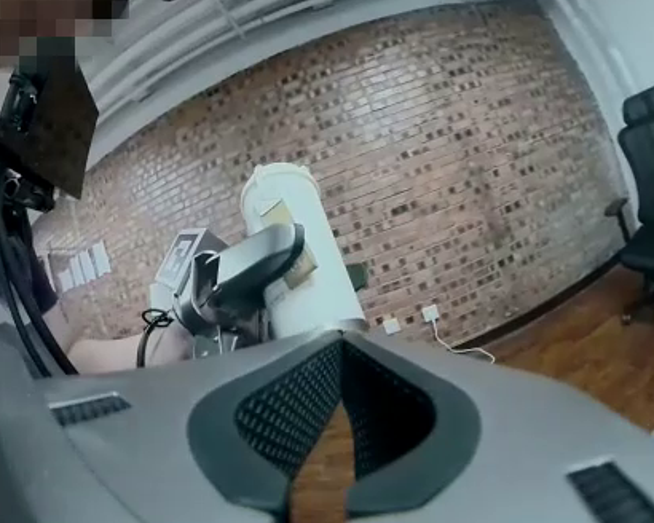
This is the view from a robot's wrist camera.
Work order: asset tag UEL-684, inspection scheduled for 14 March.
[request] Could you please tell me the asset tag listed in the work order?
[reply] The asset tag listed in the work order is UEL-684.
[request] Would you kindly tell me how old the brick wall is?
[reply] I'm sorry, but I can't tell the wall's age from this photo.
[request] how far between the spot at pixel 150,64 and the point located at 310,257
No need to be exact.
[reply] Approximately 74 in.
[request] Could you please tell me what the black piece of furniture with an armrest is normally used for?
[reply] It is normally used for sitting on, for example while working at a desk.
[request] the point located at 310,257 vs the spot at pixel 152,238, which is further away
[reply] The spot at pixel 152,238.
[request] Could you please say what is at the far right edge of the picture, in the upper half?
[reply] A black office chair
